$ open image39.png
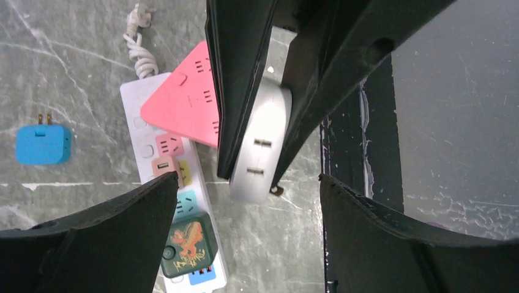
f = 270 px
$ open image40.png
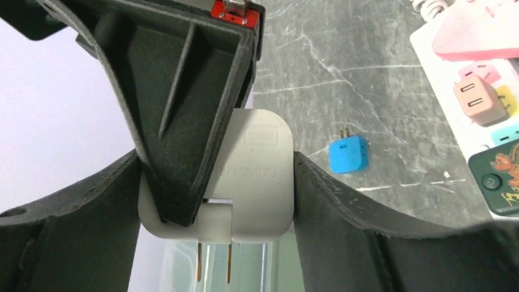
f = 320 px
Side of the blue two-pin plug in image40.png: right.
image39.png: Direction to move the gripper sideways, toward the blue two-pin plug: left.
